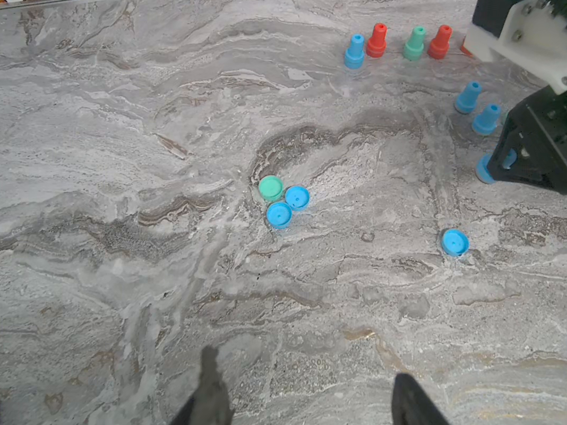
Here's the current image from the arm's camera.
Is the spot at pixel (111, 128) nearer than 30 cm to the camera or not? nope
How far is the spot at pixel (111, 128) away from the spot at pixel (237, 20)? 23.7 cm
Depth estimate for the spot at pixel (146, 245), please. 36.7 cm
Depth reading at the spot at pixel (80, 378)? 31.5 cm
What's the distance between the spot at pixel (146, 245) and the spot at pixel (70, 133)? 17.5 cm
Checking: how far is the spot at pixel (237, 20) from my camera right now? 52.6 cm
